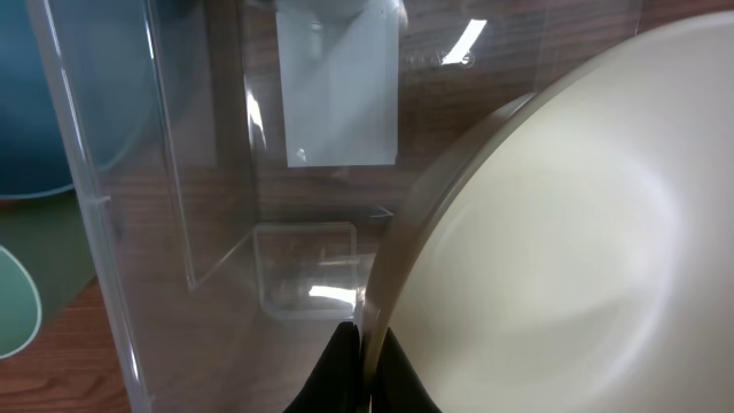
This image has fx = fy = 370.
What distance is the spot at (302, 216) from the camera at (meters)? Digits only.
0.257
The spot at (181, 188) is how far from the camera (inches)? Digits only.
9.8
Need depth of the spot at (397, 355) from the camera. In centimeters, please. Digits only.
7.5
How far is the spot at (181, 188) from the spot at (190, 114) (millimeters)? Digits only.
51
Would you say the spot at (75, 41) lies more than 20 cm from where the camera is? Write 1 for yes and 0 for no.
0
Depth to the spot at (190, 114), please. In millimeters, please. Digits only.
233
